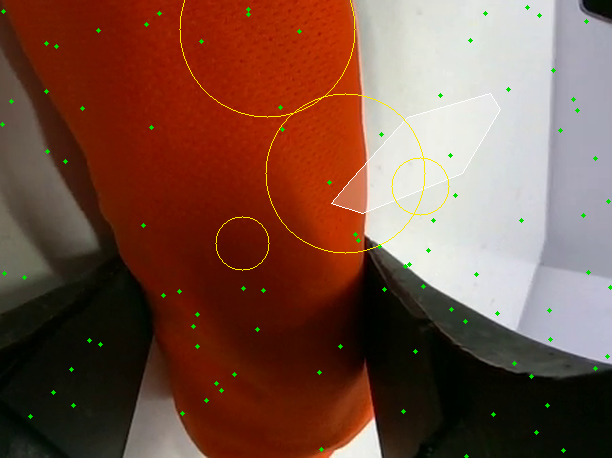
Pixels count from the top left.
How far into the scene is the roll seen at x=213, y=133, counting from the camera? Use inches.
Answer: 3.8
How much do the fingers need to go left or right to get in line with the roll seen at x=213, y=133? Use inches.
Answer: left by 0.2
